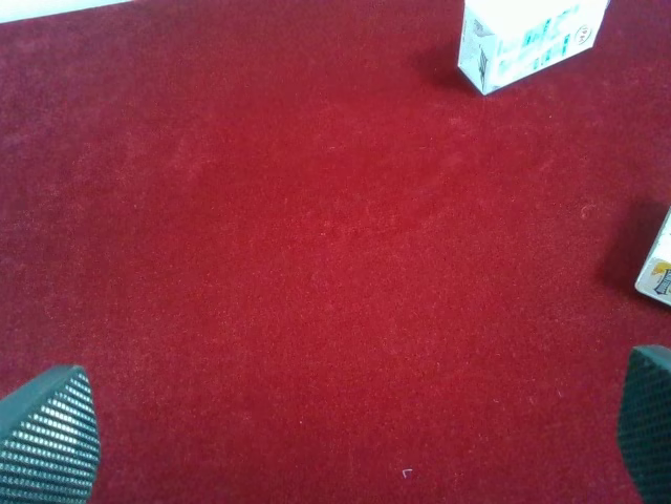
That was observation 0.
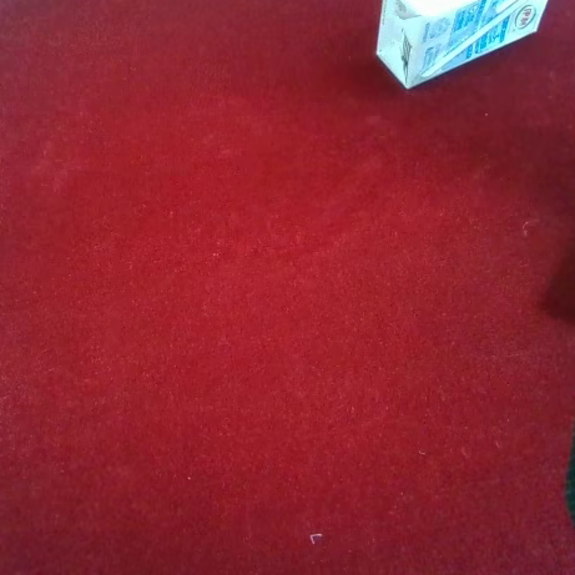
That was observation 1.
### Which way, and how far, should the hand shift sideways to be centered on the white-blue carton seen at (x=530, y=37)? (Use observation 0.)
14.5 centimetres right

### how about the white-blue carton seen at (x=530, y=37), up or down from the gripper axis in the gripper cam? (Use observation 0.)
up

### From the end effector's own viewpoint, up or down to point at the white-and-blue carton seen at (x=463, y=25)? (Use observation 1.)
up

